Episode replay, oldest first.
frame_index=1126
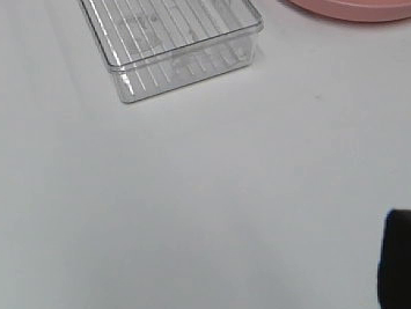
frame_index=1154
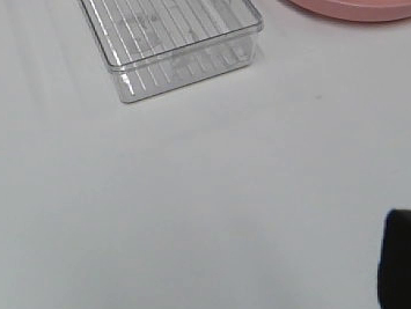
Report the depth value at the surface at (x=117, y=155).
17.3 in
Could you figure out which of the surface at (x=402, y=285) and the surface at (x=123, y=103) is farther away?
the surface at (x=123, y=103)
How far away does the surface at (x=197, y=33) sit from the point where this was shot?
20.5 in
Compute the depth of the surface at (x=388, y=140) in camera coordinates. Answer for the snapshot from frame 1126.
17.6 in
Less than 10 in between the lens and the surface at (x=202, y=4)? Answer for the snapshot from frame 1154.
no
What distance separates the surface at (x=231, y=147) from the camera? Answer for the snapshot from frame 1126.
17.5 in
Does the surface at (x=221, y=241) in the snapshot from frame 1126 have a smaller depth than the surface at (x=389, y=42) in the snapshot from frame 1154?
yes
